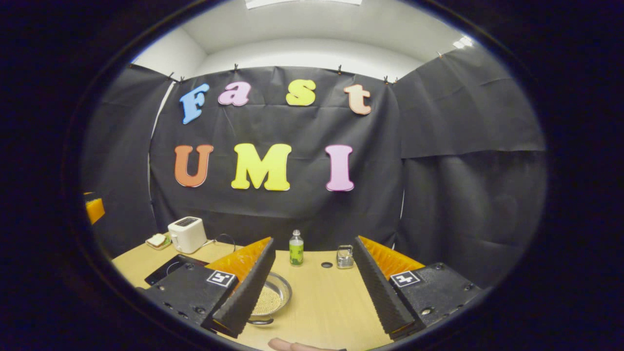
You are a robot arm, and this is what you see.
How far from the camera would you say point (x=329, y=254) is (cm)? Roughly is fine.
74cm

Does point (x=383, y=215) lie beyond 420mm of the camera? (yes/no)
yes

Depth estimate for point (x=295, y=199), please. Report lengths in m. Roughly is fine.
0.90m

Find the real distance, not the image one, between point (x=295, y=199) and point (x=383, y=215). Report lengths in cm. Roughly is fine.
57cm

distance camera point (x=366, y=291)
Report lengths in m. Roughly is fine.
0.42m

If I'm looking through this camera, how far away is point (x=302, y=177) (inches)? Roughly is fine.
36in

